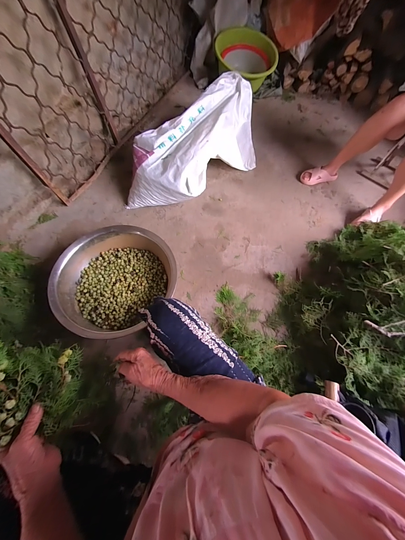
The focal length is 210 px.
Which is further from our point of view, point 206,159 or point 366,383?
point 206,159

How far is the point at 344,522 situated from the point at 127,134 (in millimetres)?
1651

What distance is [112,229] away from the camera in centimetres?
85.2

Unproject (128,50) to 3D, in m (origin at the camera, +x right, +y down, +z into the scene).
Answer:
(-0.419, -1.246, 1.166)

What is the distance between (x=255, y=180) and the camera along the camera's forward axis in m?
1.21

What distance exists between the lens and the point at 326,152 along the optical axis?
126.4 cm

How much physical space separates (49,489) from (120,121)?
60.78 inches

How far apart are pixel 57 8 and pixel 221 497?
148.9 centimetres

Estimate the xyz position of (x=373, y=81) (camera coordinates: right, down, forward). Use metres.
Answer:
(1.246, -1.373, 1.502)

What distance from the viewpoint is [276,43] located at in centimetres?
145.2

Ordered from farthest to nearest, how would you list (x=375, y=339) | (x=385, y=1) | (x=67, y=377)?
(x=385, y=1) → (x=375, y=339) → (x=67, y=377)

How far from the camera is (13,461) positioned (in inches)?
11.50

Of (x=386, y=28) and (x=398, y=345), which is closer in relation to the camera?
(x=398, y=345)

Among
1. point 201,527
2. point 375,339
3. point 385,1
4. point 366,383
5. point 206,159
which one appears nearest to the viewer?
point 201,527

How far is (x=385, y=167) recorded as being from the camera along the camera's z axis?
1.25 meters

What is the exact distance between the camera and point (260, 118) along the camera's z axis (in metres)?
1.45

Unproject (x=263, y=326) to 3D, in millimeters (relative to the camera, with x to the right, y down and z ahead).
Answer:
(253, 233, 848)

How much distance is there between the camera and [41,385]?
1.225 ft

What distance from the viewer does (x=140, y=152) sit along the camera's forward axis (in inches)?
39.72

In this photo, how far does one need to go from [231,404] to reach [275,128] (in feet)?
5.54

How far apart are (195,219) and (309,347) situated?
2.555 ft

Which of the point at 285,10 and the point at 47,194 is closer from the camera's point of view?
the point at 47,194

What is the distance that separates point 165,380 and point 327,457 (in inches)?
10.50
